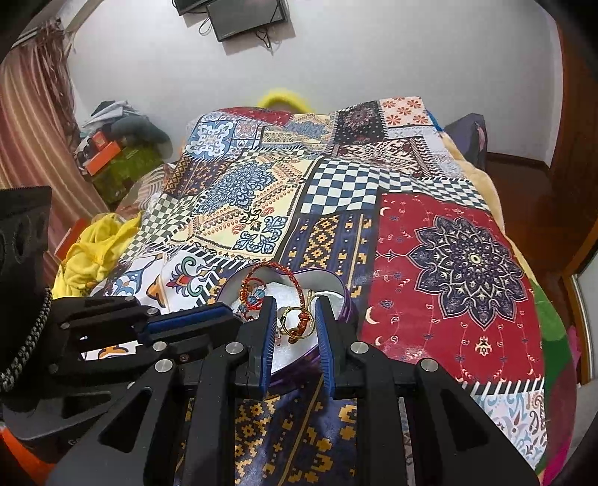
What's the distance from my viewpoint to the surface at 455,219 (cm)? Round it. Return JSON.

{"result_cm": 19}

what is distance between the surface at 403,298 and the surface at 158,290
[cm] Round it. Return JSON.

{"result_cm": 23}

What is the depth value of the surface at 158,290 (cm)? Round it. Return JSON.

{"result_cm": 22}

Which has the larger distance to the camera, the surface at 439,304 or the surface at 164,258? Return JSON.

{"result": "surface at 164,258"}

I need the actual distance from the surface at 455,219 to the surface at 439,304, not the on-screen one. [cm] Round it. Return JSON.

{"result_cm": 10}

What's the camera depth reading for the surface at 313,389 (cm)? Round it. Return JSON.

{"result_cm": 13}

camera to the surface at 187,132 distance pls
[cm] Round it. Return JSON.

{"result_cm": 60}

